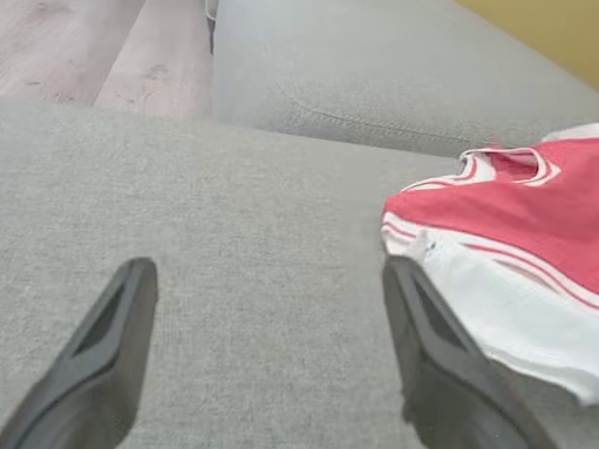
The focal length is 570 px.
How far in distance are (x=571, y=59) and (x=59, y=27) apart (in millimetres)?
1354

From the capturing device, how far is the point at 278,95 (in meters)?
0.631

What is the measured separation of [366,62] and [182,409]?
571mm

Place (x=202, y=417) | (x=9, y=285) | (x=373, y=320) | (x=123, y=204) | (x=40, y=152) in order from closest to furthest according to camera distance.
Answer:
(x=202, y=417) < (x=9, y=285) < (x=373, y=320) < (x=123, y=204) < (x=40, y=152)

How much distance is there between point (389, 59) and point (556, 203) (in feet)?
1.450

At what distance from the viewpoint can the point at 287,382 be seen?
20.2 centimetres

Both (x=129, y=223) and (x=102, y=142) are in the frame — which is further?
(x=102, y=142)

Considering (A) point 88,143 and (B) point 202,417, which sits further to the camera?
(A) point 88,143

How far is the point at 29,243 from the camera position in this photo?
0.232 m

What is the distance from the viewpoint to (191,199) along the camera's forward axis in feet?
0.949

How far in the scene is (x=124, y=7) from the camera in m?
1.961

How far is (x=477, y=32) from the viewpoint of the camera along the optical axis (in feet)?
3.299

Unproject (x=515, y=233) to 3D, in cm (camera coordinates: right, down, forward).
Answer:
(11.2, 0.5, 30.6)

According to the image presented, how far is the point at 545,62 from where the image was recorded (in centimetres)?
96.5

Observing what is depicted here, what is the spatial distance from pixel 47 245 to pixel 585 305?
243 millimetres

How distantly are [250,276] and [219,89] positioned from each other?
2.361ft

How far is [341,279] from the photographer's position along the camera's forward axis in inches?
10.15

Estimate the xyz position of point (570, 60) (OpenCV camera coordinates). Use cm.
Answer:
(48.6, -29.6, 105.6)

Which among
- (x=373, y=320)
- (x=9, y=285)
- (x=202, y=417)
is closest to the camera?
(x=202, y=417)

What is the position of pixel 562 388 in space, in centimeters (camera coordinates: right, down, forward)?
(10.3, 6.5, 23.0)

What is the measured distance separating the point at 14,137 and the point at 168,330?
179 mm

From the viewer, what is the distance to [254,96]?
26.11 inches

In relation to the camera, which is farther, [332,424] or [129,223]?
[129,223]
